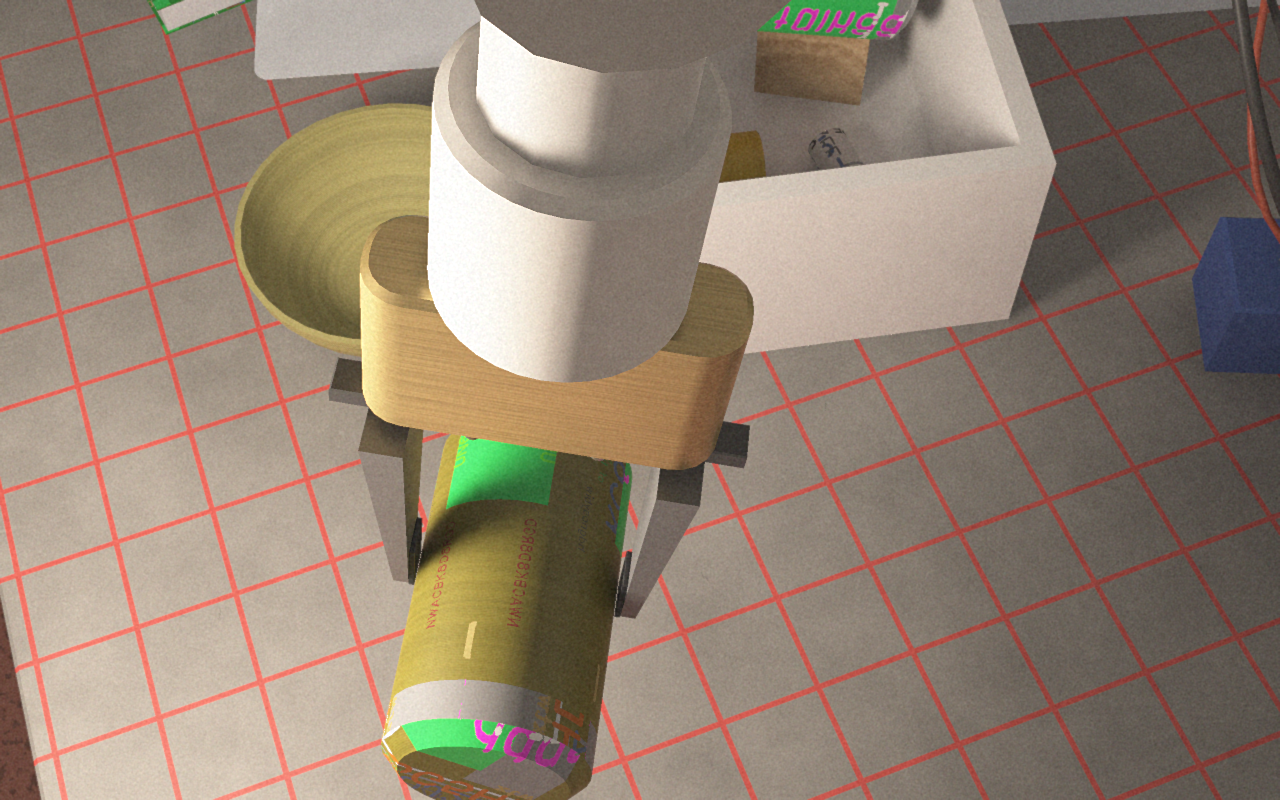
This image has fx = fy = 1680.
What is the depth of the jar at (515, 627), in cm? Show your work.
Physical size ≈ 6.2 cm
Opposite edges: (409, 611), (609, 643)
Size in the image = √((609 − 409)² + (643 − 611)²) = 203 px
Distance = focal length × physical size / size in the image = 1680 × 6.2 / 203 = 51.3 cm
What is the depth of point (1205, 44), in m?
0.92
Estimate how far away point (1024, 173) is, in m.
0.73
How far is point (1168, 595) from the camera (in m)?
0.75
